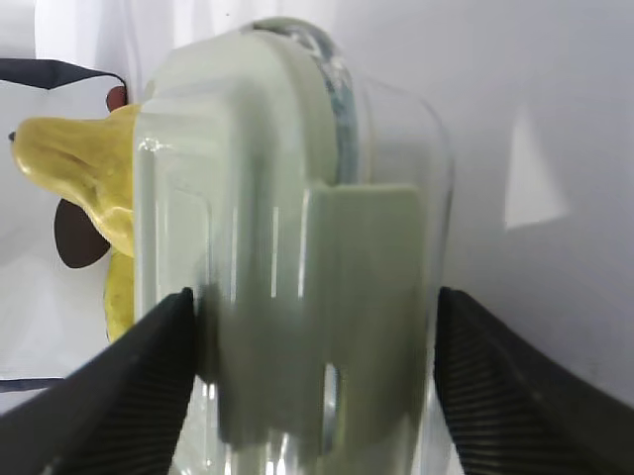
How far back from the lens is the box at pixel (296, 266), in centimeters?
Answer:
8.6 centimeters
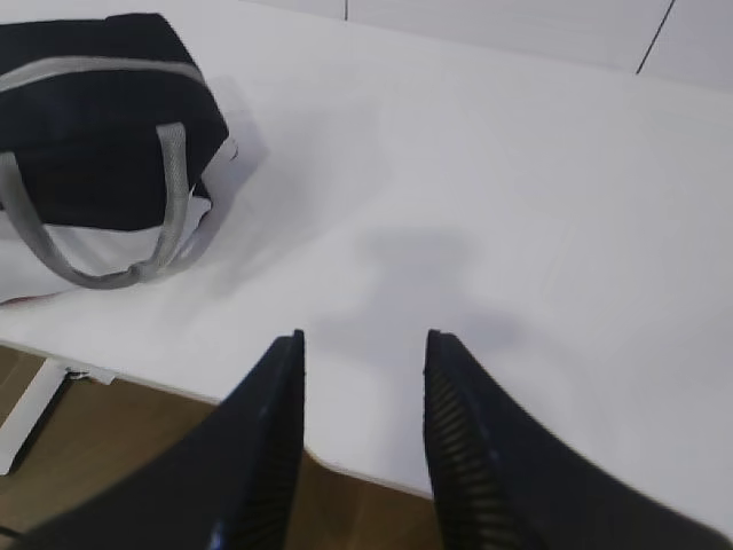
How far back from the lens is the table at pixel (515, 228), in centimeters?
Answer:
59.1 centimeters
